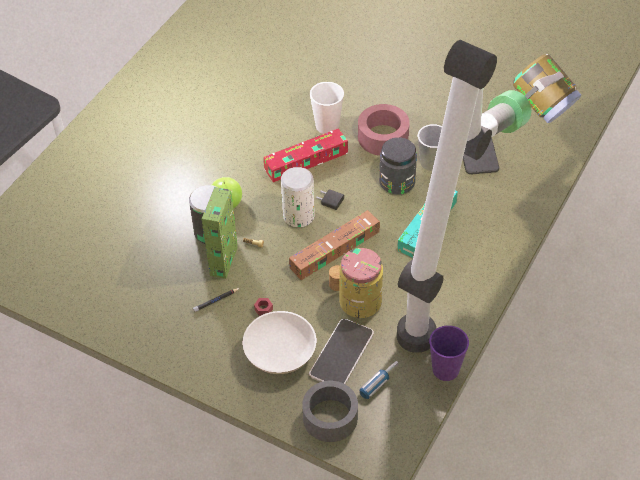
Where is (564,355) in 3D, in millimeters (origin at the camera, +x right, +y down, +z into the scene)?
(674, 318, 3232)

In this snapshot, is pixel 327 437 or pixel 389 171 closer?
pixel 327 437

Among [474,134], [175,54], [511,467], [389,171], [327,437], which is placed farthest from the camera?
[511,467]

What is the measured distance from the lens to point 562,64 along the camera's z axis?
2759 mm

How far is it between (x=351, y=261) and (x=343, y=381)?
0.228m

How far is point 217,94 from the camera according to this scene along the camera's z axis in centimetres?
271.5

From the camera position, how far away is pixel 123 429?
10.199 ft

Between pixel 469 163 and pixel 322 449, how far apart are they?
0.764 meters

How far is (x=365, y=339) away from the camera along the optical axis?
2266 mm

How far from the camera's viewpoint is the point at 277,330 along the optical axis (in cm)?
228.2

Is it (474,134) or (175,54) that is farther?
(175,54)

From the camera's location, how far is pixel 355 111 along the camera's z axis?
8.767ft

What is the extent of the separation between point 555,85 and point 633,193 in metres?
1.497

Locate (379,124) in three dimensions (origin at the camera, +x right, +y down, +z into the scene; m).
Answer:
(0.134, -0.260, 2.640)

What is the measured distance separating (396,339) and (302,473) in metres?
0.869

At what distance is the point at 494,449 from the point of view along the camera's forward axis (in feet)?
10.013

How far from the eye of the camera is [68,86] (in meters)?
3.946
